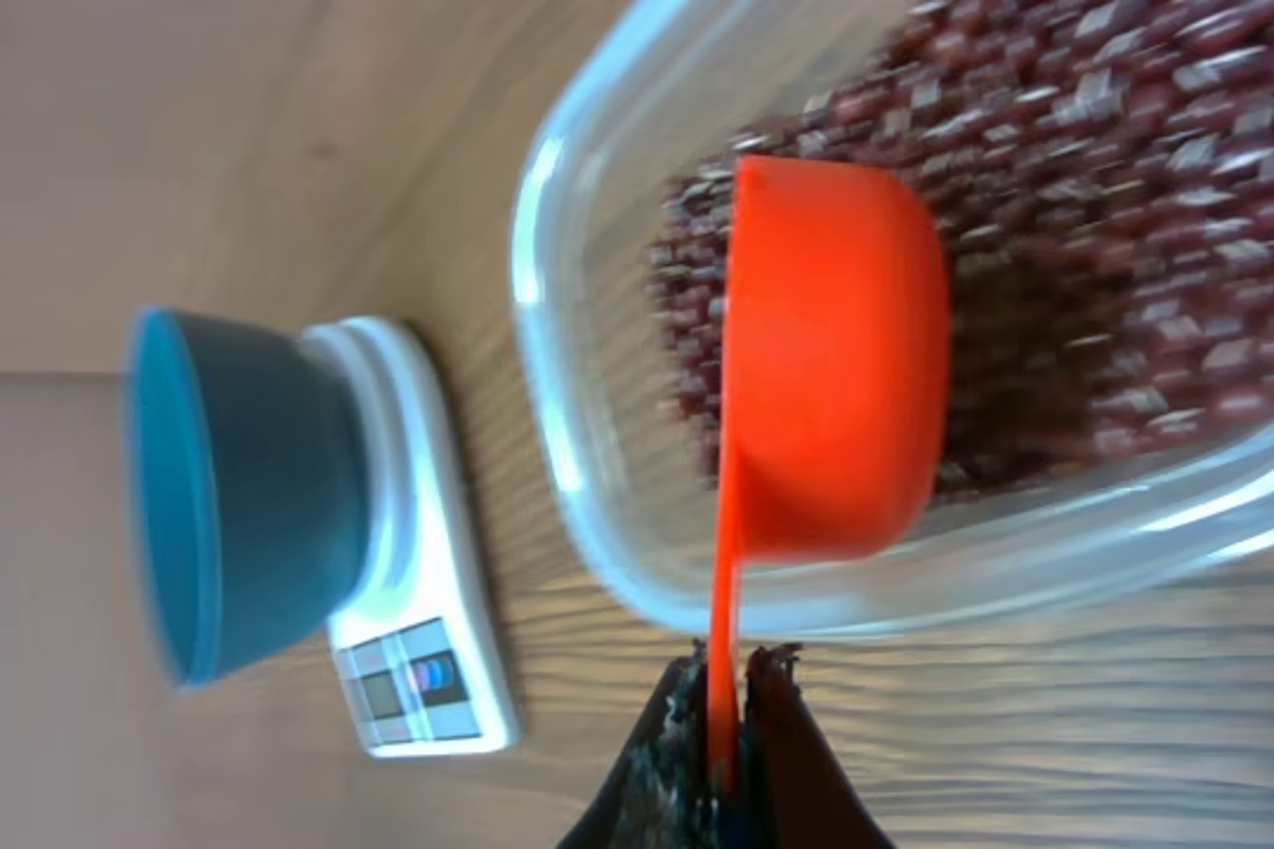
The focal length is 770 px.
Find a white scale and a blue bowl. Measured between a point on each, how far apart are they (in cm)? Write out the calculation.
White scale: pixel (409, 628), depth ≈ 35.7 cm
Blue bowl: pixel (246, 458), depth ≈ 28.5 cm
Difference in the image plane ≈ 8.8 cm
Depth difference = 35.7 - 28.5 = 7.2 cm
Distance = √(difference in the image plane² + depth difference²) = √(8.8² + 7.2²) = 11.4 cm
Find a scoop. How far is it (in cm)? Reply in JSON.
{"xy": [833, 350], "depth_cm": 9.1}
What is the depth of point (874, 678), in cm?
20.4
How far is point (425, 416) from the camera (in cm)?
34.1
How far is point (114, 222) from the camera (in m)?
0.63
